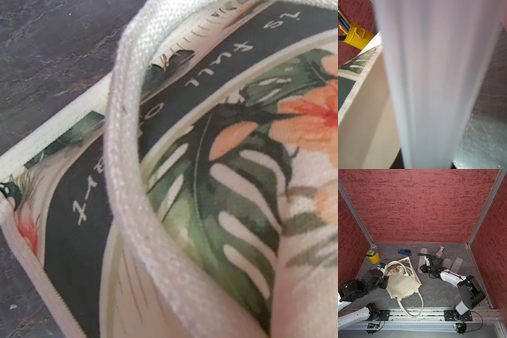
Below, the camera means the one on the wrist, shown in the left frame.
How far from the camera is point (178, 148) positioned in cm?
12.6

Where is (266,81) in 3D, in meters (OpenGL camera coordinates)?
(0.036, 0.030, -0.134)

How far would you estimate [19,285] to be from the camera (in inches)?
14.82

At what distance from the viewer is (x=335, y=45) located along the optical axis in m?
0.138

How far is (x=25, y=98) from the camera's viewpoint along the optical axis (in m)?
0.436

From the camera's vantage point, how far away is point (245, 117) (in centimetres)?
12.2

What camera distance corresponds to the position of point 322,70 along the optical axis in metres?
0.130

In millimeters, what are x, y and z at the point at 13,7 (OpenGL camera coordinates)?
(-159, 166, -477)

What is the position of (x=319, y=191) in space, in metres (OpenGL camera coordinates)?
(0.037, -0.005, -0.088)

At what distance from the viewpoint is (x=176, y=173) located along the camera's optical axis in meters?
0.117

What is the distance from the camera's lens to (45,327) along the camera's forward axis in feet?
1.179

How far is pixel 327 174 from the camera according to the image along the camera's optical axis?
0.091 meters
